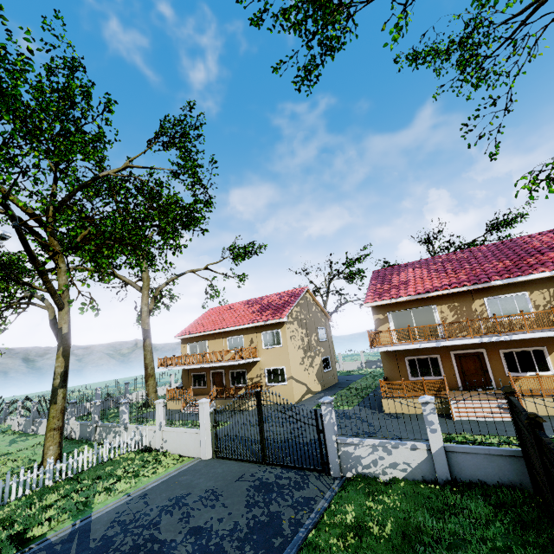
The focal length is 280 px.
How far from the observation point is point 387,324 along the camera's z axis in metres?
19.0

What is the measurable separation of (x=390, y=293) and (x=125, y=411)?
18.3 m

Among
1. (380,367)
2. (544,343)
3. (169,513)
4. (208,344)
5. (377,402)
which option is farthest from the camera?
(380,367)

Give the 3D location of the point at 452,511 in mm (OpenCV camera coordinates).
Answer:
(4402, 5881, 6957)

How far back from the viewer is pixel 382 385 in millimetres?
16938

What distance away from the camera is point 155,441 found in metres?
14.7

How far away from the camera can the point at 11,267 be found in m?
22.8

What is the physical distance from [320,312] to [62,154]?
24679 millimetres

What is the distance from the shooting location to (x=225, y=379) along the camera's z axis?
2569 centimetres

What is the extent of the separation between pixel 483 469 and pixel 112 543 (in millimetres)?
10376

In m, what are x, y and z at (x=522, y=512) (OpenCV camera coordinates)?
(5.57, 5.35, 6.29)

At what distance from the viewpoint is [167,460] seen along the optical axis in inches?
516

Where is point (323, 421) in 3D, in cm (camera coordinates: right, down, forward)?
(173, 542, 1035)

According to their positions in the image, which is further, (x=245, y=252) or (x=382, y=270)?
(x=245, y=252)

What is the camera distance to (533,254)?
16.6 metres

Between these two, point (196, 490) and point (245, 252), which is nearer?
point (196, 490)

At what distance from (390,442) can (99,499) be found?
34.2ft

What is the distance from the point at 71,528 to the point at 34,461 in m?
9.18

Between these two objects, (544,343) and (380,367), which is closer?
(544,343)

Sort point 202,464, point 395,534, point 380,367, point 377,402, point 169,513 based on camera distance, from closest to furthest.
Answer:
point 395,534, point 169,513, point 202,464, point 377,402, point 380,367

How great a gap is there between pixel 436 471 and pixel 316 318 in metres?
20.8

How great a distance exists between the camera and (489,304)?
16250 millimetres

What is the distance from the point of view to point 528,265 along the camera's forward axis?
1588cm
